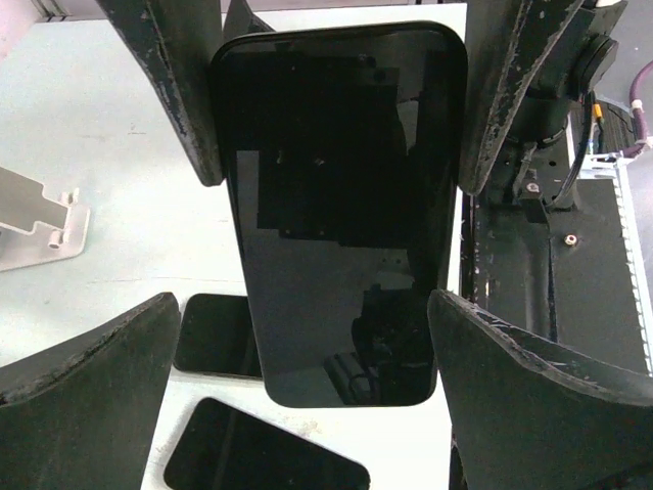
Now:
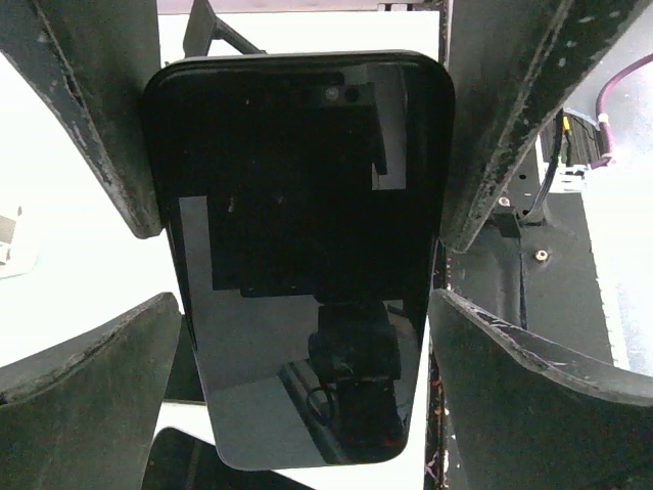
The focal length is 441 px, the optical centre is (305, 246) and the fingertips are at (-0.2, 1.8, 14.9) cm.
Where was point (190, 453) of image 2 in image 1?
[227, 421]
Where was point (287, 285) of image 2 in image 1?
[317, 230]
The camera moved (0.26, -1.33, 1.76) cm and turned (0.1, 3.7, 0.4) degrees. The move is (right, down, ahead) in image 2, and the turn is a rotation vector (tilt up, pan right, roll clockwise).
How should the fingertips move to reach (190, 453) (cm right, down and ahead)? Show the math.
Same point in image 1: (227, 421)
Lens distortion: small
Without the rotation = (227, 421) rotated by (-0.1, -3.7, -0.4) degrees = (198, 425)
Disparity in y = 425 - 453 = -28 px
Pixels from centre = 425 - 246 = 179 px
Depth = (focal length · move down - pixels from centre · move ahead) / disparity = (441 · (-1.33) - 179 · 1.76) / (-28) = (-586.53 - 315.04) / (-28) = -901.57 / (-28) = 32.2 cm
Right of the camera = (x - centre x) · depth / focal length = (190 - 305) · 32.2 / 441 = -8.4 cm
Down from the camera = (y - centre y) · depth / focal length = (453 - 246) · 32.2 / 441 = 15.1 cm
Offset = (right, down, depth) - fingertips = (-8.4, 15.1, 32.2) - (-0.2, 1.8, 14.9) = (-8.2, 13.3, 17.3) cm
Between the fingers? no
